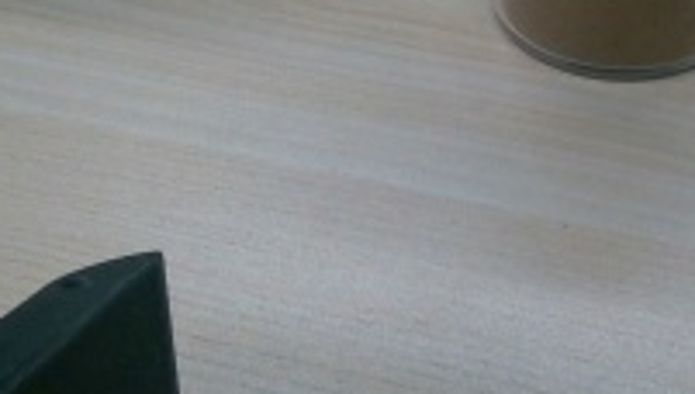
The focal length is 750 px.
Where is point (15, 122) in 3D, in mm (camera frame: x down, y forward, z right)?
(-23, 259, -104)

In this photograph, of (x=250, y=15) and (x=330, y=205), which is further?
(x=250, y=15)

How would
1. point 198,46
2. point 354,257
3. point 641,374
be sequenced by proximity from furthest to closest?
point 198,46 → point 354,257 → point 641,374

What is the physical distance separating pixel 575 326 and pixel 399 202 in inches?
2.39

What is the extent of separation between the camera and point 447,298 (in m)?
0.18

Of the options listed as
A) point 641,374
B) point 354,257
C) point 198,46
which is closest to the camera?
point 641,374

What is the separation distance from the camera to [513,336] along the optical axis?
17.3 cm

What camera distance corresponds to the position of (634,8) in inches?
8.15

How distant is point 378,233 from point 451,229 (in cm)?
1.9

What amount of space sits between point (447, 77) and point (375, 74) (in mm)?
24

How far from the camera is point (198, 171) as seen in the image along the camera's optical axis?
230mm

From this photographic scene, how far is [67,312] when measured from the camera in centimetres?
8.1

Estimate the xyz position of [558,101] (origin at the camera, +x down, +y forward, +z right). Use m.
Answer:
(-0.029, 0.222, 0.064)

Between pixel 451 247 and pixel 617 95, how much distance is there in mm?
74

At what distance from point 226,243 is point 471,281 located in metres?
0.07

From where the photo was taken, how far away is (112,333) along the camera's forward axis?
0.274 feet

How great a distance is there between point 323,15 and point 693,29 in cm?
12.6

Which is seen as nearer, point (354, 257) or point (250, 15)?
point (354, 257)

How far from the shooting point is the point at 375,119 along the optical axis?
23.1 cm

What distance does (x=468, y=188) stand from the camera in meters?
0.21

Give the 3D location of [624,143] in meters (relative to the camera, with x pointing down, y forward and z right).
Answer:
(-0.015, 0.206, 0.079)

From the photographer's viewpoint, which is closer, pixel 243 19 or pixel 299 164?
pixel 299 164

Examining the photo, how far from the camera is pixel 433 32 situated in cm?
25.4
